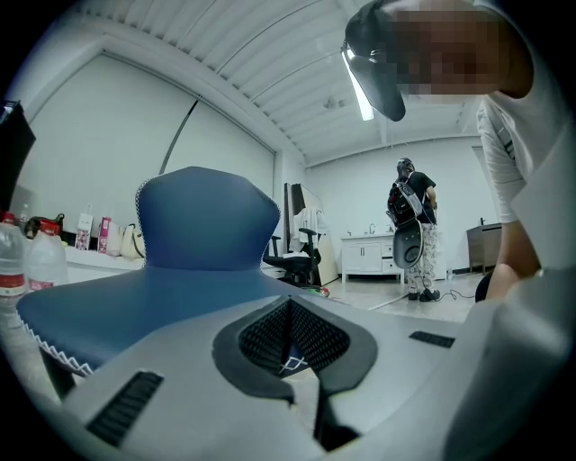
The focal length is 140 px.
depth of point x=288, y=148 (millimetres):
2834
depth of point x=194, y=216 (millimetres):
370
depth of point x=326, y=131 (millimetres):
2506
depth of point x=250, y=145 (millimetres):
2217
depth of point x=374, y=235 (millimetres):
2069
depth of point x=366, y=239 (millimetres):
2163
